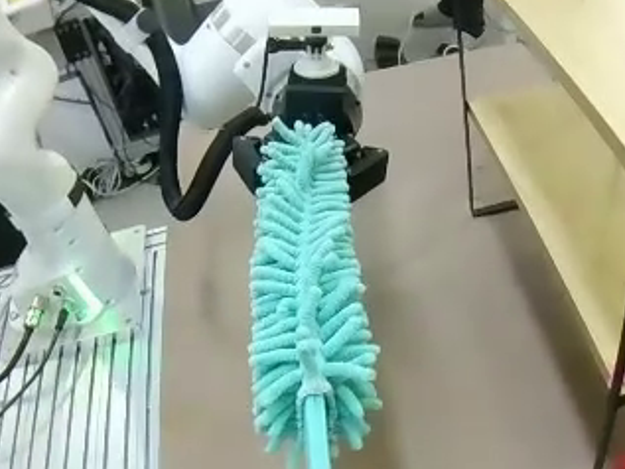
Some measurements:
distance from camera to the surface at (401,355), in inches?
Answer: 28.3 inches.
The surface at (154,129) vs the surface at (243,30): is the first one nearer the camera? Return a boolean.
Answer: False
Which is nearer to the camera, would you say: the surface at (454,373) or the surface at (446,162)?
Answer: The surface at (454,373).
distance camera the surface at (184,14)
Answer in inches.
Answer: 106.8 inches.
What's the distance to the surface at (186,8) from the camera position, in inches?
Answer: 107.8 inches.
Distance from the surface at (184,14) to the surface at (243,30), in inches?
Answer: 84.0 inches.
